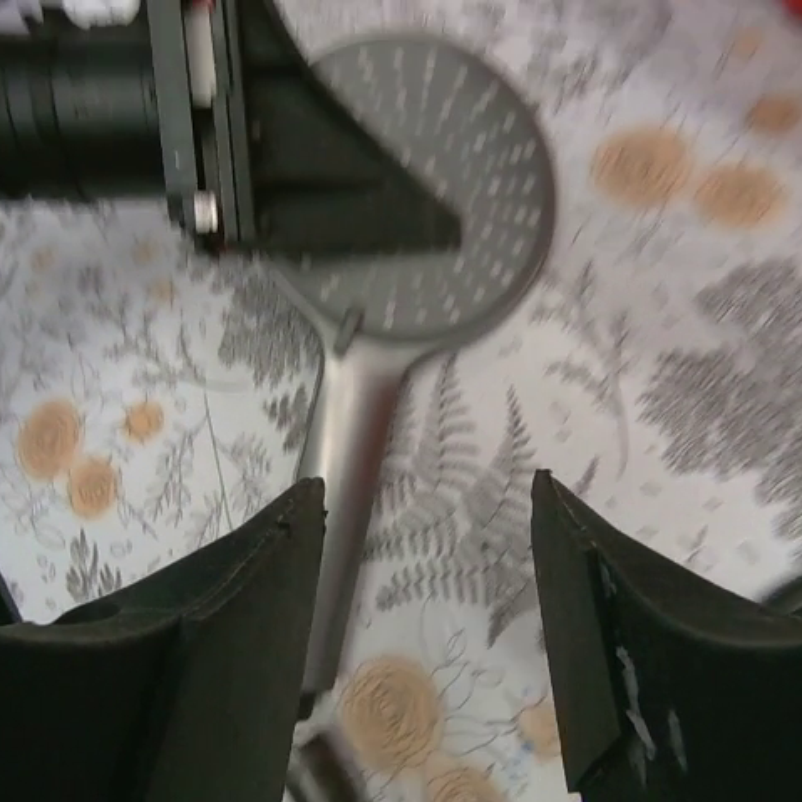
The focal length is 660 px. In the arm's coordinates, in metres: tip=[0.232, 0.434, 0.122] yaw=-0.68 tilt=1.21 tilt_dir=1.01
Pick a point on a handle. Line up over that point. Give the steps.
Handle: at (357, 394)
Spot straight below the gripper: (513, 547)
Error right in the picture ~ -0.054 m
Error up in the picture ~ 0.057 m
Picture right, in the arm's axes = (cos(yaw), sin(yaw)) = (cos(-0.68), sin(-0.68)) = (0.778, -0.629)
Picture up, in the arm's axes = (-sin(yaw), cos(yaw)) = (0.629, 0.778)
Move = error right * picture right + error up * picture up = -0.054 * (0.778, -0.629) + 0.057 * (0.629, 0.778) = (-0.006, 0.078) m
Target = tip + move = (0.232, 0.434) + (-0.006, 0.078) = (0.226, 0.512) m
Length of the move = sqrt((-0.006)**2 + 0.078**2) = 0.078 m
Lined up before the move (within 0.02 m)? 0.078 >= 0.02, so no
